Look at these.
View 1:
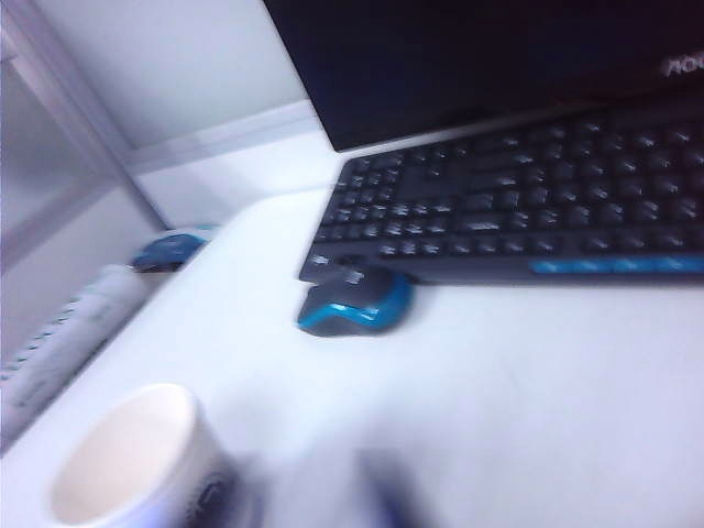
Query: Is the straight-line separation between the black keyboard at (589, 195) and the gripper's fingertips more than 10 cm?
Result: yes
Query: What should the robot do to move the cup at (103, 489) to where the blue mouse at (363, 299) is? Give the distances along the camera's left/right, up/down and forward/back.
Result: right: 12.1 cm, up: 7.9 cm, forward: 11.5 cm
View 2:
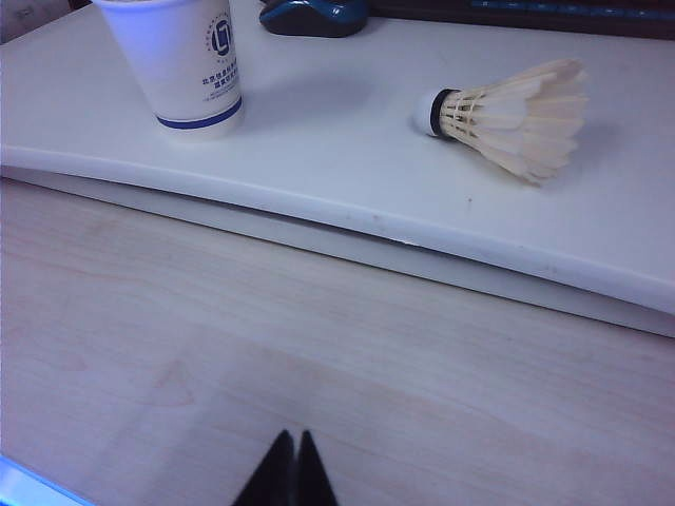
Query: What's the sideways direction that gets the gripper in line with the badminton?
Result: right
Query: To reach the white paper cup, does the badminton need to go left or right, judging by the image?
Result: left
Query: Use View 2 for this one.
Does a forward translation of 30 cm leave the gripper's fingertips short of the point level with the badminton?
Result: no
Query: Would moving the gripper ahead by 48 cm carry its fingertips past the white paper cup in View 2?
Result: yes
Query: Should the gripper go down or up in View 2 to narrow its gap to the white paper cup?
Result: up
